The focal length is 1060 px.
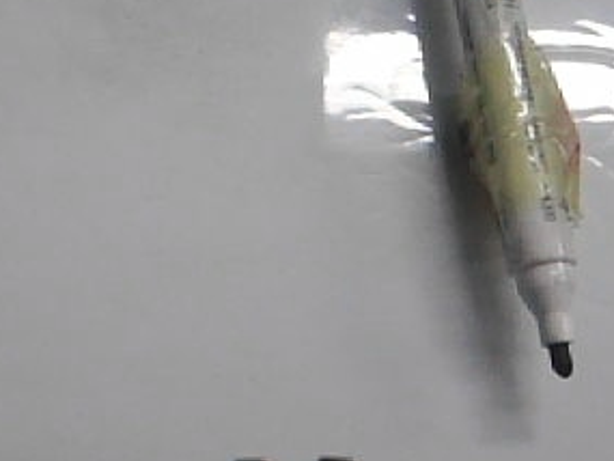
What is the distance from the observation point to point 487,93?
0.256m

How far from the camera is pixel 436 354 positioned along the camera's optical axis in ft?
0.851

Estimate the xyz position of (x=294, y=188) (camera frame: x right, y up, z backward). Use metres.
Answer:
(-0.003, 0.011, -0.271)

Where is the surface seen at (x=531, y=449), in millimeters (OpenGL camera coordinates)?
(53, -52, -253)

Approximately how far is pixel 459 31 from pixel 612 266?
0.075m

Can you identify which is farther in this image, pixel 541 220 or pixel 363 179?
pixel 363 179

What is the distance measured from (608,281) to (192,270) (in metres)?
0.105

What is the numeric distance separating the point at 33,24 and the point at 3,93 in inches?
0.84

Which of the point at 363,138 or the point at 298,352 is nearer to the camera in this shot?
the point at 298,352

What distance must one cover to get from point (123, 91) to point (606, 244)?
130 millimetres

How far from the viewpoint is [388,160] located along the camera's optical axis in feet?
0.904

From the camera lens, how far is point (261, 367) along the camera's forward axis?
255 millimetres

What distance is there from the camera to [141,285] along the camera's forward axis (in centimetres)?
26.0

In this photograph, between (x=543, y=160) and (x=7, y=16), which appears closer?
(x=543, y=160)

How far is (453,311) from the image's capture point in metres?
0.263

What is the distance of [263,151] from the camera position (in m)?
0.274

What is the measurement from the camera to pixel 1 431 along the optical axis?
245 millimetres

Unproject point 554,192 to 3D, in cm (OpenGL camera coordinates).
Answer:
(5.8, 0.9, -24.8)

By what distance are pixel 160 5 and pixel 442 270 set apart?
0.340 ft

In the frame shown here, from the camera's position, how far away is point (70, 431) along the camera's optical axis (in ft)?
0.808

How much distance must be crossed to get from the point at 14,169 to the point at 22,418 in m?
0.063
